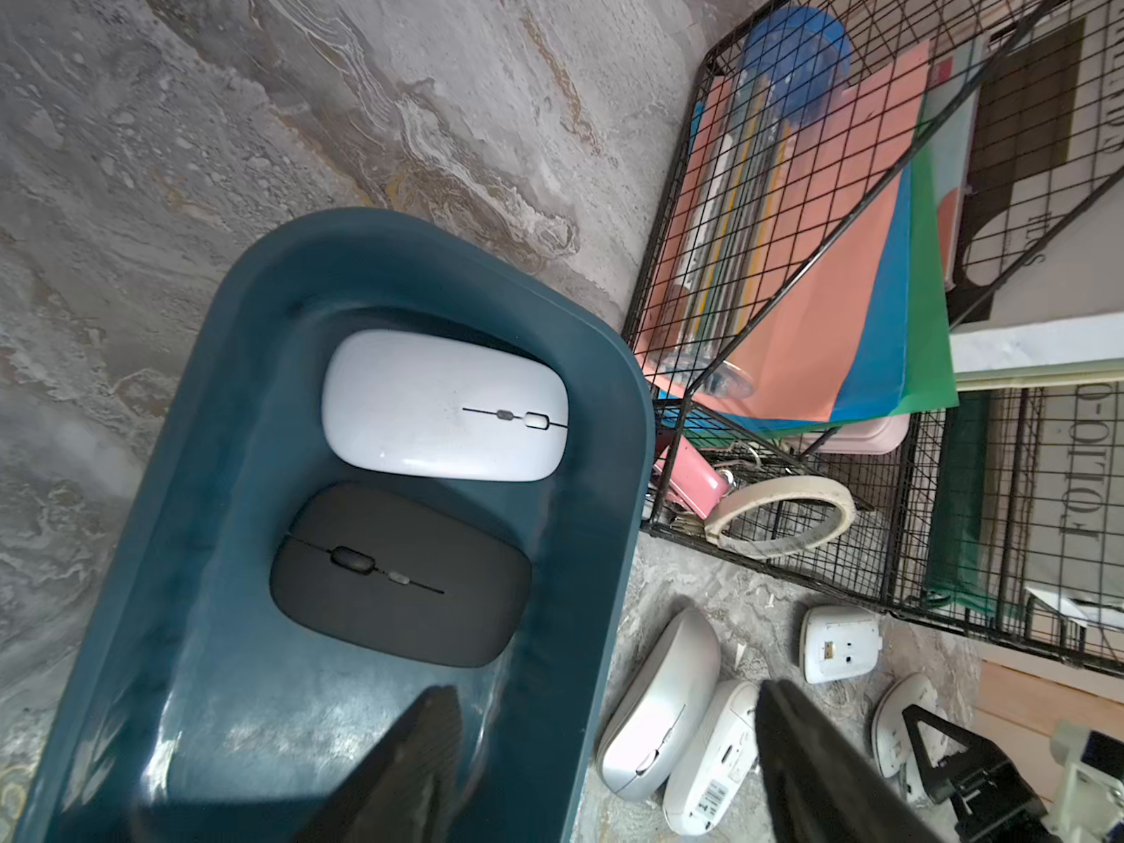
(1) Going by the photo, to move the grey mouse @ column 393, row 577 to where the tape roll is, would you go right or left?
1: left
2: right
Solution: 2
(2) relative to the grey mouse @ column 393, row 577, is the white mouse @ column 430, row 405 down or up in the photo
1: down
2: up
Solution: 2
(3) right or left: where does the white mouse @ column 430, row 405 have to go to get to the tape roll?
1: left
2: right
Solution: 2
